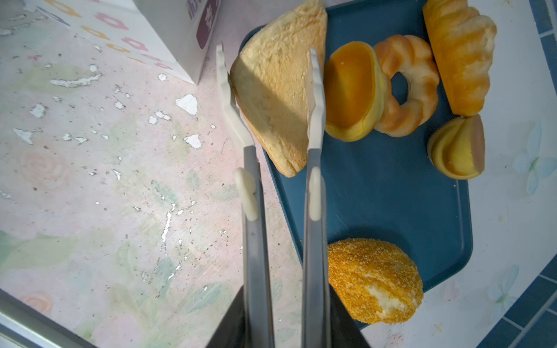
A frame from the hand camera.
Does the orange tart shell lie on the left-hand or right-hand side of the gripper?
Answer: Right.
Is it a move to the right to line the TCP up with the ridged loaf? Return a boolean.
Answer: True
How far forward of the tool tip is the ridged loaf, along the tool axis (m)?
Answer: About 0.170 meters.
As viewed from the wrist camera, by how much is the ridged loaf above or below the gripper's line (m)?
Answer: 0.107 meters up.
Give the straight-line distance between the blue tray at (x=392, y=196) and the tool tip. I need it in m.
Answer: About 0.235 meters.
For alignment with the seeded bun, is a left correction of the hand required? Return a boolean.
Answer: False
How far apart are the jaw tips and the toast wedge (m)?
Answer: About 0.117 meters.
What's the vertical misalignment between the gripper heading and the orange tart shell, seen in the wrist cam (m)?
Answer: 0.077 meters up.
